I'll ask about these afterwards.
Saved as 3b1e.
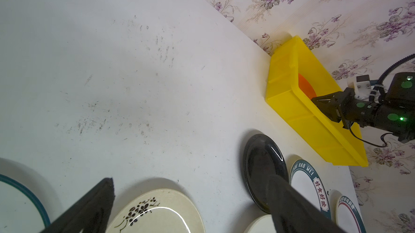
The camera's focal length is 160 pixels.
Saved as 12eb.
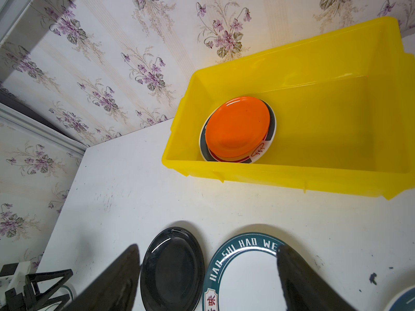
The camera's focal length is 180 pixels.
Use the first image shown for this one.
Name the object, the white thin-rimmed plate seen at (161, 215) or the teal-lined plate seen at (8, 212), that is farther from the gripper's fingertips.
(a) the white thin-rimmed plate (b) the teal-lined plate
(b) the teal-lined plate
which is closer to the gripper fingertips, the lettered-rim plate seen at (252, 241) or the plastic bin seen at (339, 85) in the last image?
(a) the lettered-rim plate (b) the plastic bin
(a) the lettered-rim plate
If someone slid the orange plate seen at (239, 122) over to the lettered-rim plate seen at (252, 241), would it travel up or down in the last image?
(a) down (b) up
(a) down
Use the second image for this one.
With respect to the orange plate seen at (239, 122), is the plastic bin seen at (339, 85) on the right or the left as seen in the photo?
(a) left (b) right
(b) right
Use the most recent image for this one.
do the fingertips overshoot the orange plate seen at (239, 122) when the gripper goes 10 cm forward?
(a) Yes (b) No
(b) No
